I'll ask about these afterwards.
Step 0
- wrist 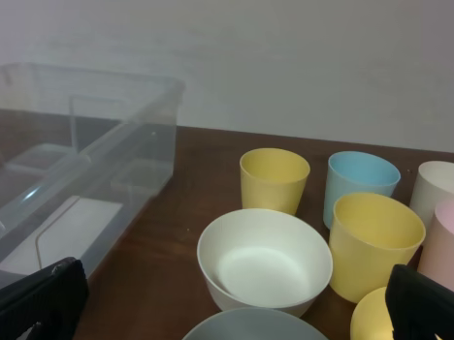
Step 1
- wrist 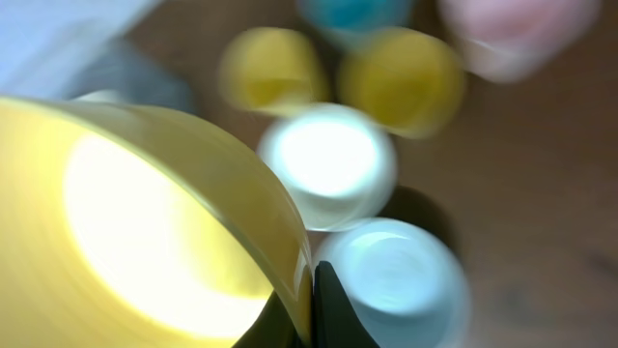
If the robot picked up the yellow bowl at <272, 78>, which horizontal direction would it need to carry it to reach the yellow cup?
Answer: right
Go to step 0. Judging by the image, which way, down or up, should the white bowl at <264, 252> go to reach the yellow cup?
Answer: up
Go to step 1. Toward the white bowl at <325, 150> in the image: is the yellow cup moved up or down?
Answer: down
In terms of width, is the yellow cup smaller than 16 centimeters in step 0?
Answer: yep
